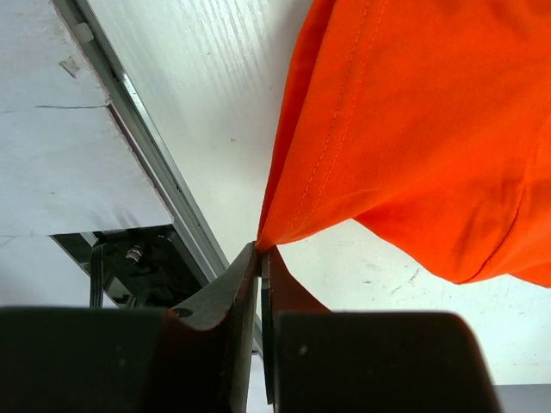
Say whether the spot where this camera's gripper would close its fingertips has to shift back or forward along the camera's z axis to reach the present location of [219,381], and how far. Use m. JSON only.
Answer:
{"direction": "back", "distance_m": 0.092}

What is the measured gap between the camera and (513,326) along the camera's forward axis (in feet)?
1.000

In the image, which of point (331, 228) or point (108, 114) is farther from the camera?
point (331, 228)

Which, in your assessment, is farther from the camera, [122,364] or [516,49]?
[516,49]

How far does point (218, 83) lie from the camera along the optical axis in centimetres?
17.3

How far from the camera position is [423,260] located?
203 millimetres

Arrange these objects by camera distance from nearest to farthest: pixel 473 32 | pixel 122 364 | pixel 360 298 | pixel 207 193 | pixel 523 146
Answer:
1. pixel 122 364
2. pixel 473 32
3. pixel 523 146
4. pixel 207 193
5. pixel 360 298

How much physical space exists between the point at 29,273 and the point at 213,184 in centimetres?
22.9

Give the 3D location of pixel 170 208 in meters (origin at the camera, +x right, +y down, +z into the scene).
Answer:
(-0.073, -0.002, 0.232)

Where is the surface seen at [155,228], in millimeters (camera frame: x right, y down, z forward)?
(-90, 12, 250)

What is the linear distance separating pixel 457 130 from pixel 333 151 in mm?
61

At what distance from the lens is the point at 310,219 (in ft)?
0.574

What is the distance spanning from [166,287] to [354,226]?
171 mm

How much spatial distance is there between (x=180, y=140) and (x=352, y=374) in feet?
0.613

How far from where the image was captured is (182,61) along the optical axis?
0.166m

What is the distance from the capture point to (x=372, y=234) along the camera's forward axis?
0.238m

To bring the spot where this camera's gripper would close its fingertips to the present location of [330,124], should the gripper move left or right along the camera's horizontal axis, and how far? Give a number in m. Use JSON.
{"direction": "right", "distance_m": 0.032}

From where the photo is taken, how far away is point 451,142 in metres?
0.165

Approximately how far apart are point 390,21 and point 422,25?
14mm

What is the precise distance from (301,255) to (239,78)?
0.141 metres

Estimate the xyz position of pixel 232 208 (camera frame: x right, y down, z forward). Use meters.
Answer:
(-0.029, -0.002, 0.231)

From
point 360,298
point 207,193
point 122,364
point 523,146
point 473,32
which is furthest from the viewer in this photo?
point 360,298

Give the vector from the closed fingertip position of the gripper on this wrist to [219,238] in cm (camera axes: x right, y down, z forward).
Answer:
(-3.6, 0.4, 10.5)

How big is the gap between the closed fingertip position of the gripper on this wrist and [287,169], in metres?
0.041

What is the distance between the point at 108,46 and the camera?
0.164 meters

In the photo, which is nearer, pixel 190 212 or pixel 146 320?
pixel 146 320

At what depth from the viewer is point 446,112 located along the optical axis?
6.32 inches
